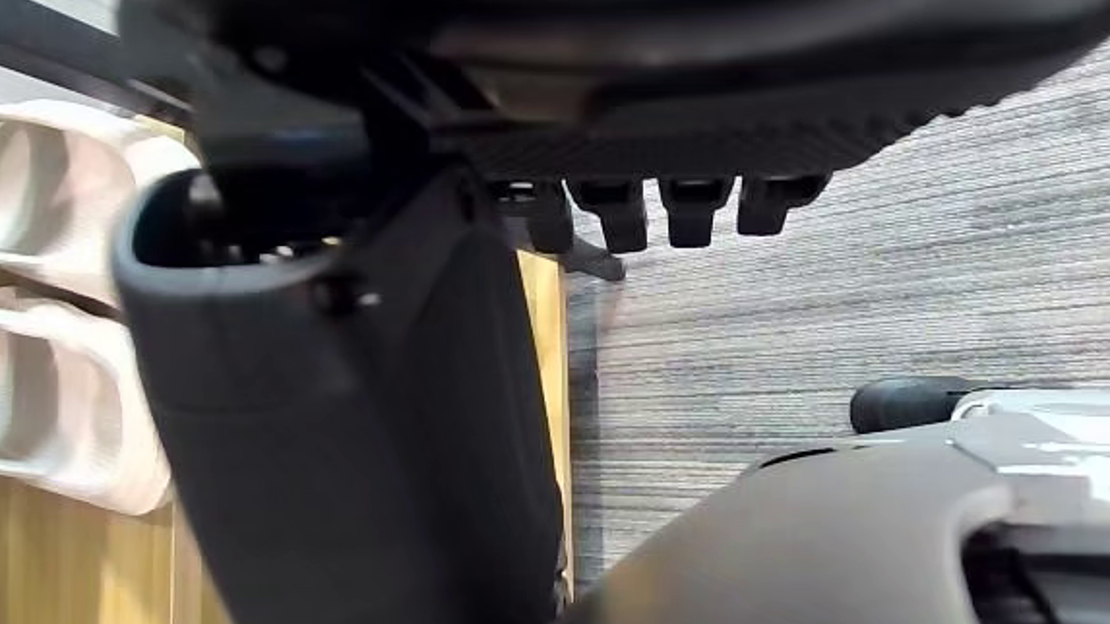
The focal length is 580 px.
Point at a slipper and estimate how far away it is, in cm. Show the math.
Pixel: (70, 159)
Edges: (50, 283), (104, 113)
Size in pixels = sqrt((104 - 50)^2 + (283 - 113)^2) = 178 px
True size: about 8.6 cm
Distance from the camera = focal length * true size / size in pixels = 580 * 8.6 / 178 = 28.0 cm
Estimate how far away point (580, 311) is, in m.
0.681
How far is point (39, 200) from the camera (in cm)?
28.9
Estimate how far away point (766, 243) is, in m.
0.585
